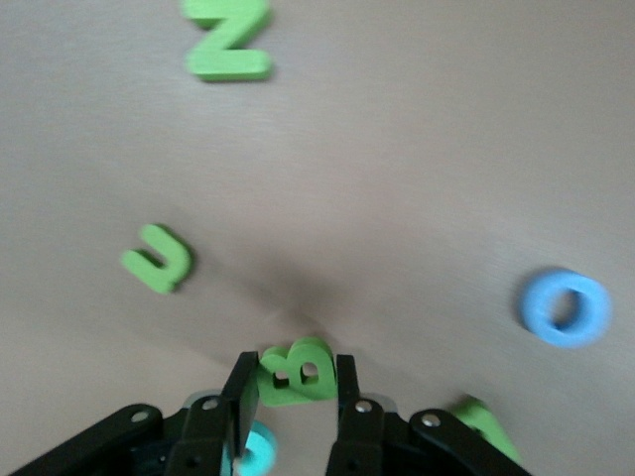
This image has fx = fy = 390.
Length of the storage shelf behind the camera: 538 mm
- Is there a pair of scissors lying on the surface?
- No, there are no scissors in view.
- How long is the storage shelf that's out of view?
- The storage shelf is 538 mm long.
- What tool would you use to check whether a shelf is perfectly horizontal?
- A spirit level
- Would you say pixel x=491, y=386 sits under 270 mm away from the camera? Answer yes or no.
- yes
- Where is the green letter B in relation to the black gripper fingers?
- Between the two fingers
- Let me know the depth of the green curved letter at pixel x=177, y=263. (in mm) No need to be exact.
- 160 mm
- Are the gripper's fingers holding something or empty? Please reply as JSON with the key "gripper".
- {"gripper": "holding something"}
